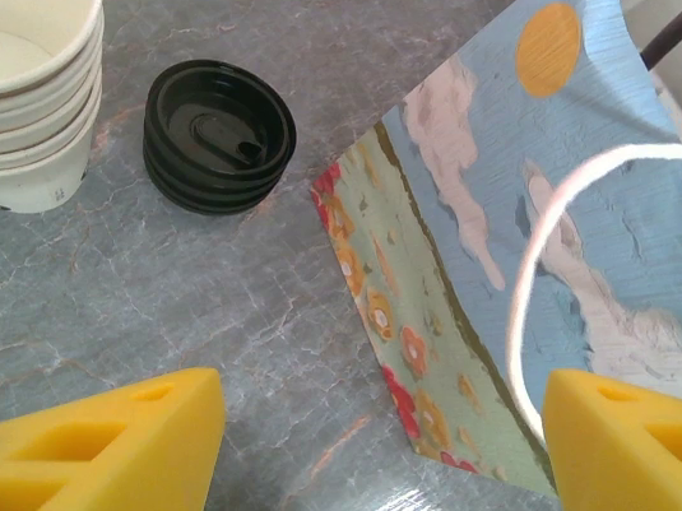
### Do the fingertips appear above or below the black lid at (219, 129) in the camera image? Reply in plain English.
The fingertips appear below the black lid at (219, 129) in the camera image.

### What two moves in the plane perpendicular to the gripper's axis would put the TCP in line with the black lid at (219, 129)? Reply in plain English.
To center the black lid at (219, 129) on the tool axis, the gripper moves 0.103m left and 0.022m down.

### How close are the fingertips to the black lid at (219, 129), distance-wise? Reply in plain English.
The black lid at (219, 129) lies roughly 0.257m from the fingertips.

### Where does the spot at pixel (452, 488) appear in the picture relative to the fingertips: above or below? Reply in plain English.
The spot at pixel (452, 488) appears below the fingertips in the picture.

